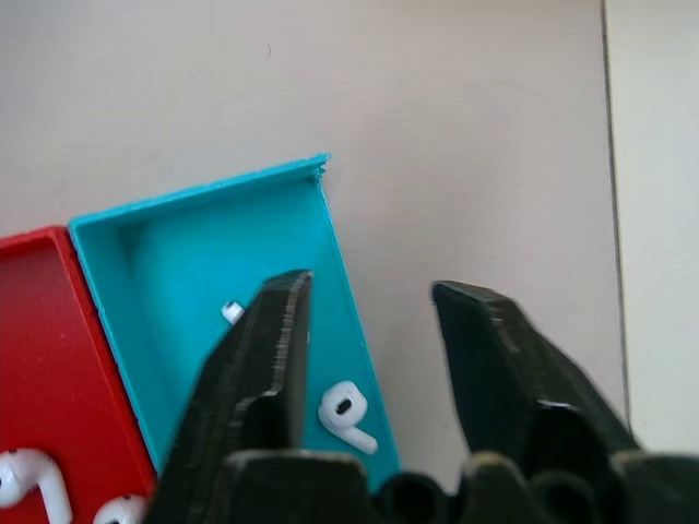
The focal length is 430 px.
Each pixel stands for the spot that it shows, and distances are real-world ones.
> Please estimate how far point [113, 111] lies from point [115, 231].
~4 centimeters.
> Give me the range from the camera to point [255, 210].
~14 centimeters.
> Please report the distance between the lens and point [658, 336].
~19 centimeters.
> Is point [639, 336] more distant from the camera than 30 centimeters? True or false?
False.
